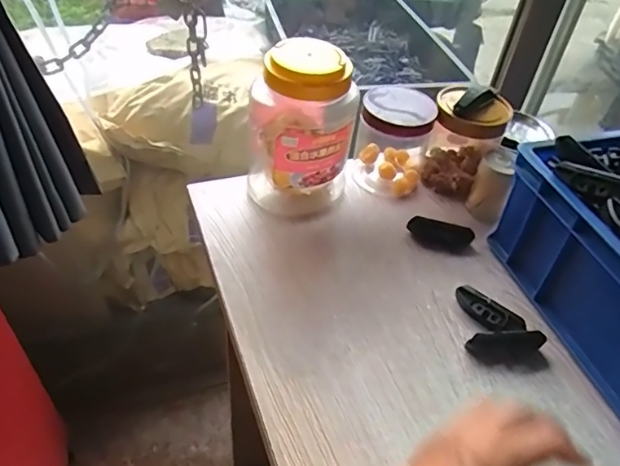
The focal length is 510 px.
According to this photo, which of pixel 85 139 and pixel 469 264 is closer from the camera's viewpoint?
pixel 469 264

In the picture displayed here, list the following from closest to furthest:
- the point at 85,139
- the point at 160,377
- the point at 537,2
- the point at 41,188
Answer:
the point at 41,188, the point at 537,2, the point at 85,139, the point at 160,377

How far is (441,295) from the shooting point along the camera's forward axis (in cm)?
51.0

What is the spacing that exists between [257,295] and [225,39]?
1001 mm

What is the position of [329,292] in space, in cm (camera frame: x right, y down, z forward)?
(1.9, 5.9, 50.5)

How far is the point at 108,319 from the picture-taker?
3.910 feet

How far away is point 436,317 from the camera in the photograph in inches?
19.25

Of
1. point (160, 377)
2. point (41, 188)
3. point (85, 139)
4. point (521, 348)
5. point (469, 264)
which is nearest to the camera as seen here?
point (521, 348)

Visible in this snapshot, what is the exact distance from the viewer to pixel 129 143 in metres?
1.005

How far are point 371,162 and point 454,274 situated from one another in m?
0.189

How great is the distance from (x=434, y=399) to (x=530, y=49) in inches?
24.23

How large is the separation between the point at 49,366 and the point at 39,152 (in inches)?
26.99

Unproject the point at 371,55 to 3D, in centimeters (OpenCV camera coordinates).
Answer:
(16.7, -48.3, 140.3)

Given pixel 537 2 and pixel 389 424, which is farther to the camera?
pixel 537 2

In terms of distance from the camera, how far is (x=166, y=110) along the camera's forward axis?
3.427ft

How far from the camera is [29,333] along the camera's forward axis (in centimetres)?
113.0

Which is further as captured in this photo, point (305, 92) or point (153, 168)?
point (153, 168)

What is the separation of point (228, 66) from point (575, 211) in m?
0.907

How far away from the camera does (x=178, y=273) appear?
4.194 feet

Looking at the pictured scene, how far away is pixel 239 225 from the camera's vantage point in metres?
0.558

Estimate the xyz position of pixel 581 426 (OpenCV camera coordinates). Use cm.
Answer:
(22.7, 16.1, 42.1)

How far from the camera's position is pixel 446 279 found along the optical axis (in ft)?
1.731

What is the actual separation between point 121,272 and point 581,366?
3.382 ft
